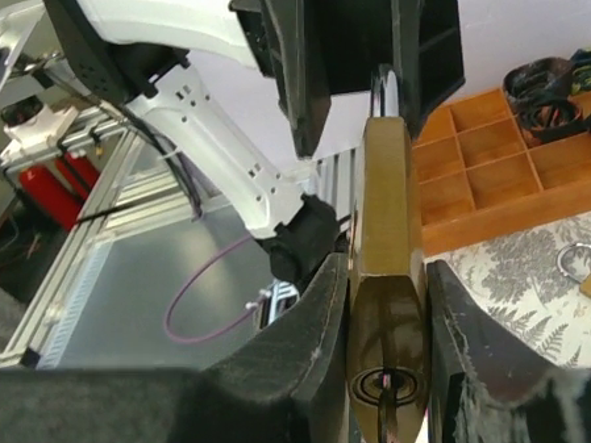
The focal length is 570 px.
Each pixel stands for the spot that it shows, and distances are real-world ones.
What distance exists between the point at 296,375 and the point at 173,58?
529mm

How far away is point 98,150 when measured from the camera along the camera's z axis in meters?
1.473

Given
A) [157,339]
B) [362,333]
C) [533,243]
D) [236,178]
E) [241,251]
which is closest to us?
[362,333]

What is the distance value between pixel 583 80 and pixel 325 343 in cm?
77.2

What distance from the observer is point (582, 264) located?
1.946 feet

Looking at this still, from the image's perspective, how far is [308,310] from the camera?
4.12 inches

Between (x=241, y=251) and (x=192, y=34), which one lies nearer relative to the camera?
(x=192, y=34)

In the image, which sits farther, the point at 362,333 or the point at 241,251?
the point at 241,251

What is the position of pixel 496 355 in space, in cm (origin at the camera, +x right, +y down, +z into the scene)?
(2.9, 1.9, 7.9)

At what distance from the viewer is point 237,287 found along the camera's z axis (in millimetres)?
829

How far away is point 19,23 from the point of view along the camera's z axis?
0.796 meters

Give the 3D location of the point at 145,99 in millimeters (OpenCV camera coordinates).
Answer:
(-136, -114, 554)

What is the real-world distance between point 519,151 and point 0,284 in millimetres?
2602

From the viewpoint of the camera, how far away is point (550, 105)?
2.278ft

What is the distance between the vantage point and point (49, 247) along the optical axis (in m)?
2.933

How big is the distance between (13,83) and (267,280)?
0.467 m

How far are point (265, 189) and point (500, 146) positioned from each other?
343 mm

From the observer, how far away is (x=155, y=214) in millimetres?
1073

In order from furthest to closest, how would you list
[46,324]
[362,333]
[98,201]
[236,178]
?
[98,201] > [46,324] > [236,178] > [362,333]

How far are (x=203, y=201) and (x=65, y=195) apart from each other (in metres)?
2.043

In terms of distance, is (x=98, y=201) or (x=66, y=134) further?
(x=66, y=134)

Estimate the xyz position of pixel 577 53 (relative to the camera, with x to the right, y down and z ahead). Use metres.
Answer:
(0.405, -0.244, 0.758)

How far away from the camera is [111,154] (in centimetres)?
146.3
